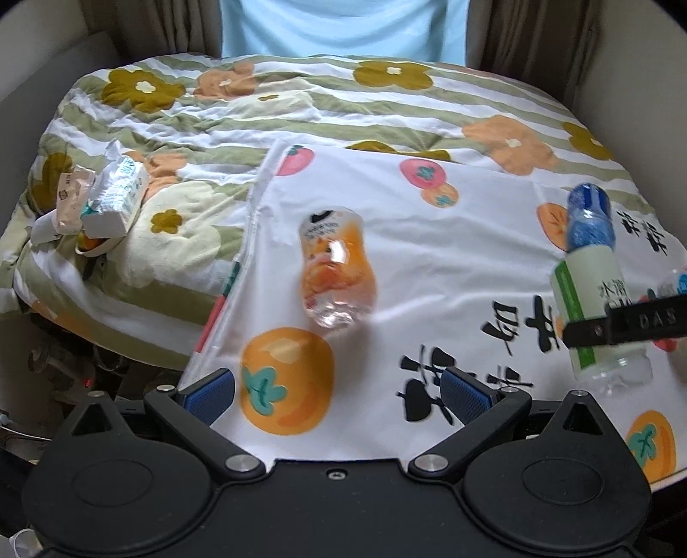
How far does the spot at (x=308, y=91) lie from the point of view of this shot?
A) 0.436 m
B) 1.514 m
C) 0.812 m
C) 0.812 m
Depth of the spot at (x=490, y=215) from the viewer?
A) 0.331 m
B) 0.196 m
A) 0.331 m
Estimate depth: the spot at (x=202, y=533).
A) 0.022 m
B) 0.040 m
B) 0.040 m
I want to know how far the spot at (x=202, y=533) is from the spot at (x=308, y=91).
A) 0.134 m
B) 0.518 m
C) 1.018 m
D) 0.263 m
C) 1.018 m
